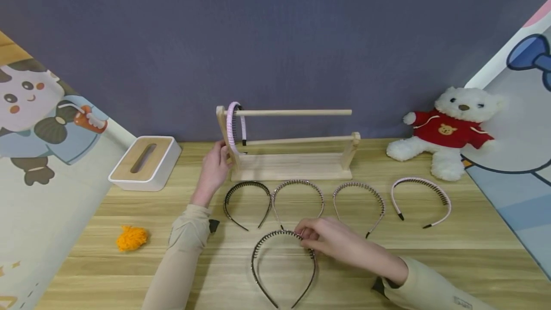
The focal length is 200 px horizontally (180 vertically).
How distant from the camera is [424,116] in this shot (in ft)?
1.877

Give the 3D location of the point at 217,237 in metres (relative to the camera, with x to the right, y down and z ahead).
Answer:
(-0.130, 0.214, 0.469)

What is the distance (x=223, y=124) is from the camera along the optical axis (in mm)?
398

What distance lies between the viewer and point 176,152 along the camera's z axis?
0.616m

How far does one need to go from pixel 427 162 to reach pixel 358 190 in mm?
244

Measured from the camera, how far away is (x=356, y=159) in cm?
60.3

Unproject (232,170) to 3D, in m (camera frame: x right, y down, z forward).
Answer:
(-0.117, 0.049, 0.577)

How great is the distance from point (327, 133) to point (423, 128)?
27.2cm

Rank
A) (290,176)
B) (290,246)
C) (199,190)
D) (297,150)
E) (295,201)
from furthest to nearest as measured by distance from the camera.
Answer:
(297,150), (290,176), (295,201), (290,246), (199,190)

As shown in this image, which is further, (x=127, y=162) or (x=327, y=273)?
(x=127, y=162)

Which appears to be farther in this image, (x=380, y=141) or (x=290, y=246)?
(x=380, y=141)

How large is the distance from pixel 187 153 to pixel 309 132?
393 millimetres

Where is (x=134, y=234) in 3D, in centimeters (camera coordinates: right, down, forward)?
(-30.6, 19.5, 44.5)

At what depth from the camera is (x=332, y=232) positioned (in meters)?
0.323

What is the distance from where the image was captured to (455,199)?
51.3cm

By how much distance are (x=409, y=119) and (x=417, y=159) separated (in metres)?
0.132

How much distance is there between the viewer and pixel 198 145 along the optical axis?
666mm

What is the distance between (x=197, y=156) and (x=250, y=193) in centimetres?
23.4

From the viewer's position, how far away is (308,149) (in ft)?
2.041

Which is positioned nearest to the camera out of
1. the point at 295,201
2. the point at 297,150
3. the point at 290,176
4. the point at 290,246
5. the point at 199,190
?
the point at 199,190

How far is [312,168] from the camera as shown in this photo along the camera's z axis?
57.8 centimetres

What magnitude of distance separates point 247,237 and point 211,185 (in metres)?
0.167
